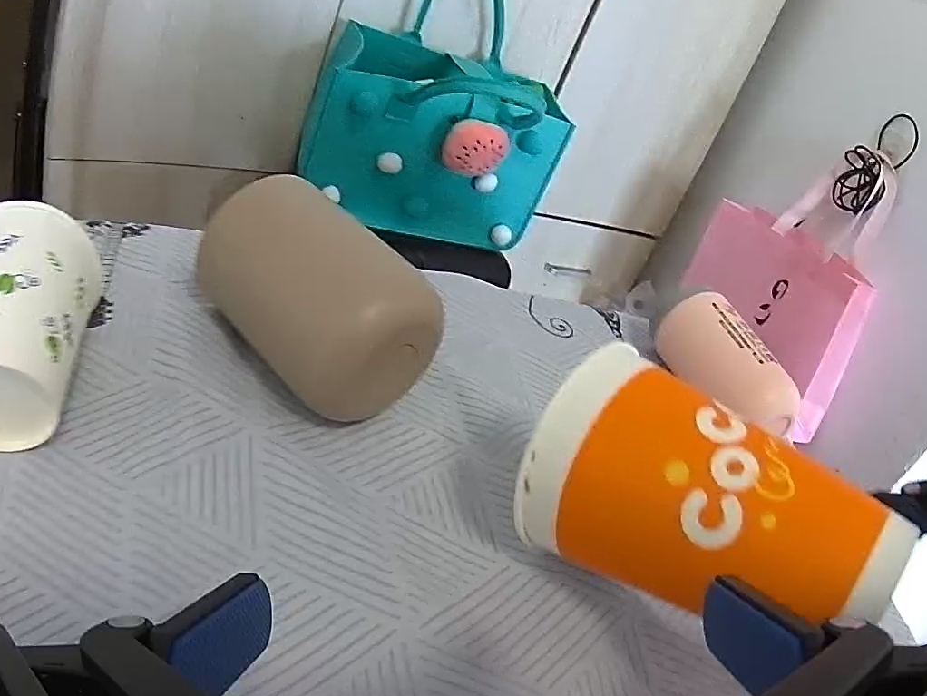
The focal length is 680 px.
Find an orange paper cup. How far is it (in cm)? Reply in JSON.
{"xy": [650, 486], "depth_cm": 21.8}
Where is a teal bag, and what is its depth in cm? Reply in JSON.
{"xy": [428, 142], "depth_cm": 70.4}
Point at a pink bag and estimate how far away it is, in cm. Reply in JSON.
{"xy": [801, 294], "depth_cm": 86.6}
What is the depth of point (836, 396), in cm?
87.8
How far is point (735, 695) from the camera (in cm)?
26.6
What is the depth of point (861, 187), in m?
0.80
